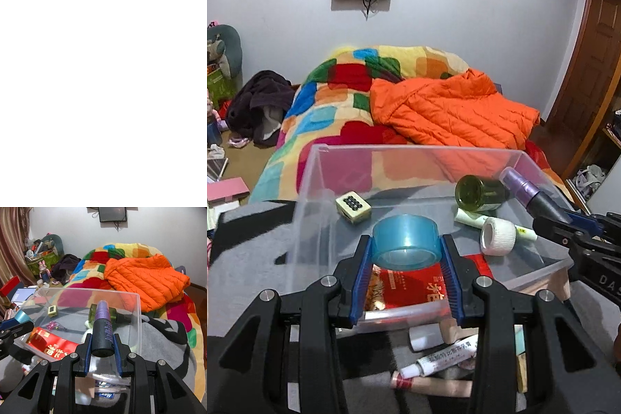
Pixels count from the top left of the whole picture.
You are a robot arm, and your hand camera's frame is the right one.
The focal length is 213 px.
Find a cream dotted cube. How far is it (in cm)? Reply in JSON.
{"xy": [353, 206], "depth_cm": 21.5}
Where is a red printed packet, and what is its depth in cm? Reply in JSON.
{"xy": [408, 289], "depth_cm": 14.9}
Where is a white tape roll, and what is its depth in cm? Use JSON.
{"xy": [498, 235], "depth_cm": 18.6}
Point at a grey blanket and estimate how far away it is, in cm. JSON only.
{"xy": [252, 251], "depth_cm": 16.7}
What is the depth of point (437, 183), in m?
0.25
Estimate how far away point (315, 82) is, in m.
0.62
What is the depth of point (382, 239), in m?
0.11
